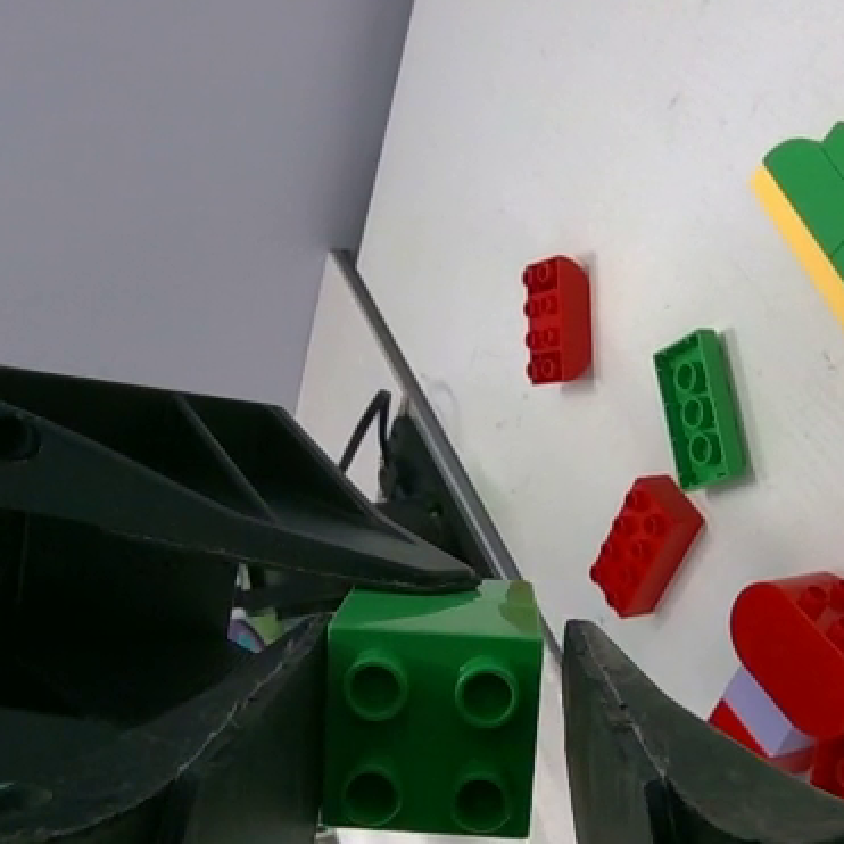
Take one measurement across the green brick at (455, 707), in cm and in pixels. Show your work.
Physical size ≈ 3.1 cm
Edges: (328, 703), (537, 710)
Size in pixels = √((537 - 328)² + (710 - 703)²) = 209 px
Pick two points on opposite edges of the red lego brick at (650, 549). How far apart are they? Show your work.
Physical size ≈ 3.5 cm
Edges: (613, 528), (678, 565)
Size in pixels = √((678 - 613)² + (565 - 528)²) = 75 px
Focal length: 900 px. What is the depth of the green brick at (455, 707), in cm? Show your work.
Distance = focal length × physical size / size in pixels = 900 × 3.1 / 209 = 13.3 cm
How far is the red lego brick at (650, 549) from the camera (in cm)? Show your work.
Distance = focal length × physical size / size in pixels = 900 × 3.5 / 75 = 42.0 cm
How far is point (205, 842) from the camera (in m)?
0.084
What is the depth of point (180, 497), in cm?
15.4
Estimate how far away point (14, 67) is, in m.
0.578
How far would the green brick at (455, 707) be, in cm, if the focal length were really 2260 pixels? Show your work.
Distance = focal length × physical size / size in pixels = 2260 × 3.1 / 209 = 33.5 cm
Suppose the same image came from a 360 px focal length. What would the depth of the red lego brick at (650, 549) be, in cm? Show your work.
Distance = focal length × physical size / size in pixels = 360 × 3.5 / 75 = 16.8 cm
